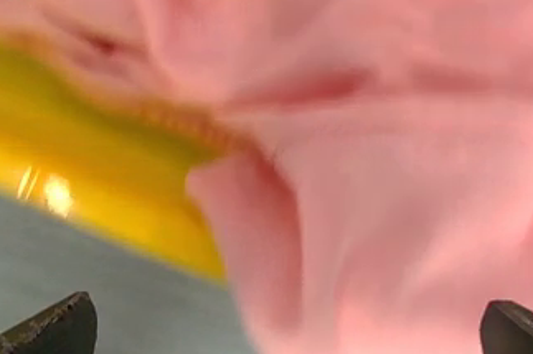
the pink cloth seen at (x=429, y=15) left-right relation to gripper: Right
the pink cloth approach depth from fingertips: 0.08 m
